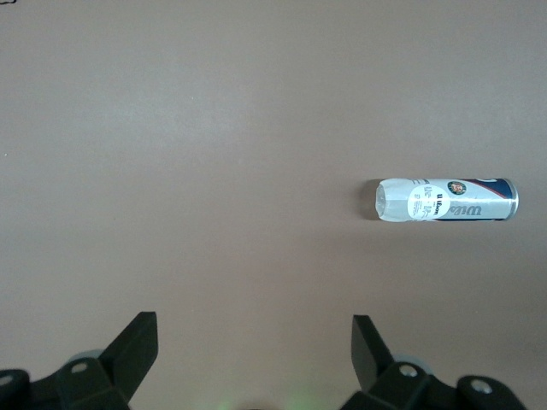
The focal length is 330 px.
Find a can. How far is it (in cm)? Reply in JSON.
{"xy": [403, 200], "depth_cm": 53.9}
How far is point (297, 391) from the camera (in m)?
0.686
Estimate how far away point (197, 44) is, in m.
0.571
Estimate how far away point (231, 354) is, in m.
0.674
